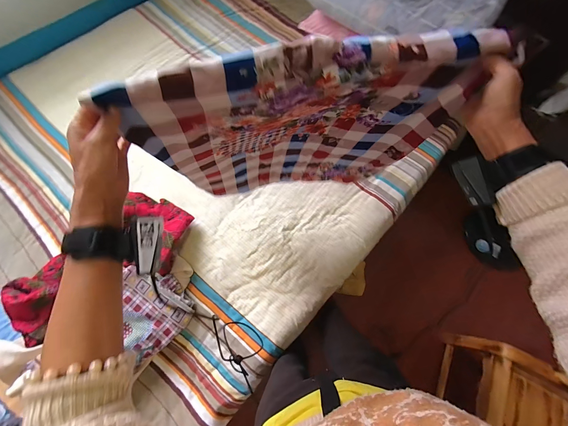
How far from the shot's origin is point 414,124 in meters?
0.482

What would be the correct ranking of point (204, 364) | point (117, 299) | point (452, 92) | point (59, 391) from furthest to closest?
1. point (204, 364)
2. point (452, 92)
3. point (117, 299)
4. point (59, 391)

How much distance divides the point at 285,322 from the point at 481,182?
0.713 metres

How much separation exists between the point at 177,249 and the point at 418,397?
822 mm

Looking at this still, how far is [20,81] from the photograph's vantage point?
1051 millimetres

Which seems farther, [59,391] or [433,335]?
[433,335]

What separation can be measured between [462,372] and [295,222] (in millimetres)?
1016

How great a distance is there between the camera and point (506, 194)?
32.8cm

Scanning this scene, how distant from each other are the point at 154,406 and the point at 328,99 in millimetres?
967

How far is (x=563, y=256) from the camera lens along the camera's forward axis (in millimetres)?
283

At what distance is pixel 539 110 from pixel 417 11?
0.789 m

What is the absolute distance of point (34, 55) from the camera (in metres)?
1.074

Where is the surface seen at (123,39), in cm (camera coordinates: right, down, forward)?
(-73.3, -79.0, 115.7)

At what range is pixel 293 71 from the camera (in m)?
0.324

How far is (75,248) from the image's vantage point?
0.262 meters

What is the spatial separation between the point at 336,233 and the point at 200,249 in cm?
52.2

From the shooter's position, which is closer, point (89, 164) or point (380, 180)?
point (89, 164)

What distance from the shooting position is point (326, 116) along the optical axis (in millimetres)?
508

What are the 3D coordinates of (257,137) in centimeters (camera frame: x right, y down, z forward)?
(-5.7, -16.0, 53.7)

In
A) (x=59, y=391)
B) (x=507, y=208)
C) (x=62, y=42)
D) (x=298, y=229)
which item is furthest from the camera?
(x=62, y=42)

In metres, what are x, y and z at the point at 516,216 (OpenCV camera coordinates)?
(0.296, 0.005, 0.324)

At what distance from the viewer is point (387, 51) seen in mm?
316

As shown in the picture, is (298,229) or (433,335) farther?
(433,335)
